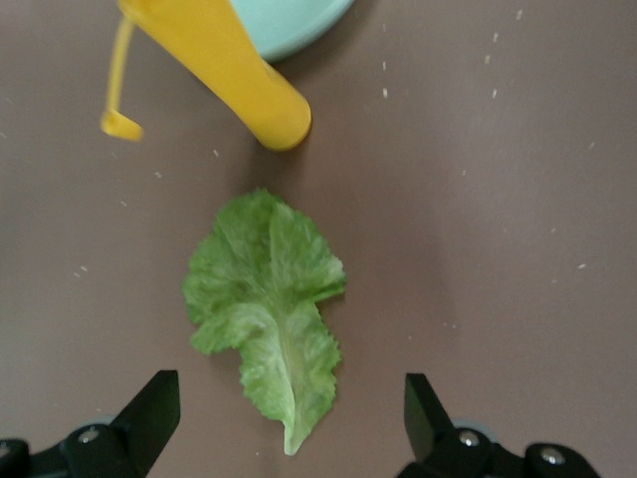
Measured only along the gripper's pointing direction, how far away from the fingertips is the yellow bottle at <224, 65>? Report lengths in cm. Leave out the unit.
5.6
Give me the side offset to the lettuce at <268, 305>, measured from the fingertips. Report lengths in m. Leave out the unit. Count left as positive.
+0.022
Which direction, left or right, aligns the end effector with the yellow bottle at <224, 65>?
left
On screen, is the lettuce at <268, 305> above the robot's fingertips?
yes
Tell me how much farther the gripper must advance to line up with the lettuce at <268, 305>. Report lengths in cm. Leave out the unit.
8.7
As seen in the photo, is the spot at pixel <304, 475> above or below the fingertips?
below
